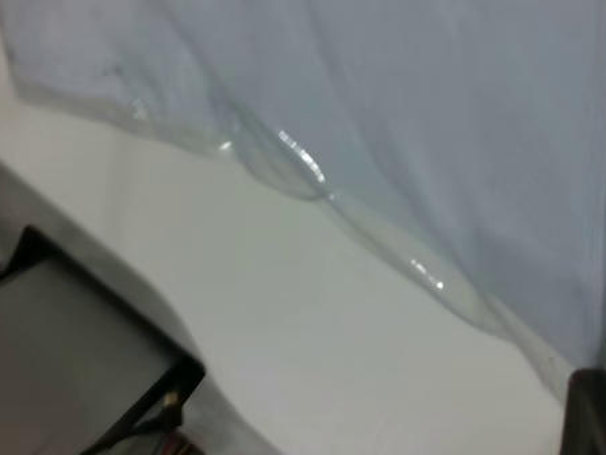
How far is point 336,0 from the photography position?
20.6cm

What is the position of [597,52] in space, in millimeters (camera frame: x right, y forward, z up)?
(66, 185, 40)

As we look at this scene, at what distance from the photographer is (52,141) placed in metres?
0.274

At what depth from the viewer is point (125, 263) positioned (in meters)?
0.286

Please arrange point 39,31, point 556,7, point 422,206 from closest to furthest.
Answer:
1. point 556,7
2. point 422,206
3. point 39,31

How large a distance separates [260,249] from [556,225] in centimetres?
9.1

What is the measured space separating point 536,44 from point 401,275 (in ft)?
0.257

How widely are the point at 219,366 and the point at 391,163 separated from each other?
0.109 m

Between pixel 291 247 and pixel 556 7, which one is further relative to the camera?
pixel 291 247

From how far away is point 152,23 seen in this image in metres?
0.234

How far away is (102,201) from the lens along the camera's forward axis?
27.7 centimetres

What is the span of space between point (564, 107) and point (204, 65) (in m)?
0.099

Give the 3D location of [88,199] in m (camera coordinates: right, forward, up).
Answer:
(-0.072, 0.279, 0.009)

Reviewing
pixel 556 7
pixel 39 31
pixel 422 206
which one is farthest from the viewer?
pixel 39 31

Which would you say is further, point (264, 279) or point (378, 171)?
point (264, 279)

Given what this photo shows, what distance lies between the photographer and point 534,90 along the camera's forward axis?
7.70 inches

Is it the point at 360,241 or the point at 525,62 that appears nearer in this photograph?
the point at 525,62

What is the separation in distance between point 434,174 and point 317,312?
0.215ft

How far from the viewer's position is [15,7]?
25.3cm

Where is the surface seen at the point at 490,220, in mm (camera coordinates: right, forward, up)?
(50, 217, 2)

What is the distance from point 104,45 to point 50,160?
0.172 ft

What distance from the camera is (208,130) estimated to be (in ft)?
0.798

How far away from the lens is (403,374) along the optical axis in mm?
255
